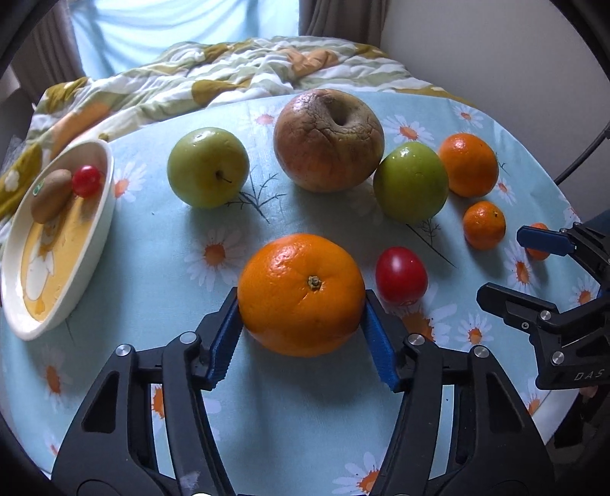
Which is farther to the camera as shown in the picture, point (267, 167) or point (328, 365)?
point (267, 167)

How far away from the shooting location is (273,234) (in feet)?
0.49

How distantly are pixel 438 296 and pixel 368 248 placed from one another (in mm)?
59

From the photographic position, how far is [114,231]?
144 mm

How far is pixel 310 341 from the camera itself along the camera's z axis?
87 millimetres

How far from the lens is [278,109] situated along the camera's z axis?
219 millimetres

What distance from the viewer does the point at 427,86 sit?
0.54 metres

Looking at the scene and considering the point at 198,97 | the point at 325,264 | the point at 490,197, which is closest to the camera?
the point at 325,264

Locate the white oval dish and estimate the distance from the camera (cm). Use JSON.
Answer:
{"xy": [103, 214], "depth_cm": 11.5}

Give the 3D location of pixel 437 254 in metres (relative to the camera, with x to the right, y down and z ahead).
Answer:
(0.095, 0.015, 0.148)

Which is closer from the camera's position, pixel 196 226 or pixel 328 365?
pixel 328 365

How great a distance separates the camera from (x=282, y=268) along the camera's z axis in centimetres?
9.3

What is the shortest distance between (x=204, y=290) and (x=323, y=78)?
0.74m

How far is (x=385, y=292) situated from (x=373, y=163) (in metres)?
0.07

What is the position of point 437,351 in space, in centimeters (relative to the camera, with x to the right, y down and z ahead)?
(4.7, 4.1, 6.5)

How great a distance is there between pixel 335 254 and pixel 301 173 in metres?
0.06

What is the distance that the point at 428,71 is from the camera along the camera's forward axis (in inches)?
28.83

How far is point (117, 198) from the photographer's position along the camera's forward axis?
0.522 feet

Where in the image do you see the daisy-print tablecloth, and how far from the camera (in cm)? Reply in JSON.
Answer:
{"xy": [160, 267], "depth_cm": 13.4}
